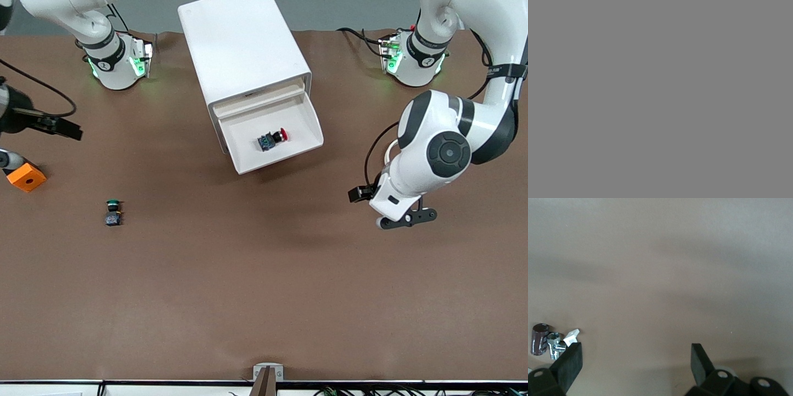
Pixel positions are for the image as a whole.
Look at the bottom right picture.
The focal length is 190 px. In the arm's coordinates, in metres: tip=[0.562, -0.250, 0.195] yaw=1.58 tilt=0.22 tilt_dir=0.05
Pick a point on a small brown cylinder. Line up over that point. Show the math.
Small brown cylinder: at (539, 339)
Spot straight below the gripper: (641, 283)
Error right in the image: about -0.207 m
Error up in the image: about -0.105 m
Image right, in the arm's axes = (cos(yaw), sin(yaw)) = (cos(1.58), sin(1.58)) = (-0.009, 1.000)
Image up, in the arm's axes = (-sin(yaw), cos(yaw)) = (-1.000, -0.009)
Move = error right * image right + error up * image up = -0.207 * (-0.009, 1.000) + (-0.105) * (-1.000, -0.009) = (0.107, -0.206) m
Goal = tip + move = (0.562, -0.250) + (0.107, -0.206) = (0.669, -0.456) m
Length of the move = sqrt(0.107^2 + (-0.206)^2) = 0.232 m
Already lined up (within 0.02 m)? 0.232 >= 0.02, so no
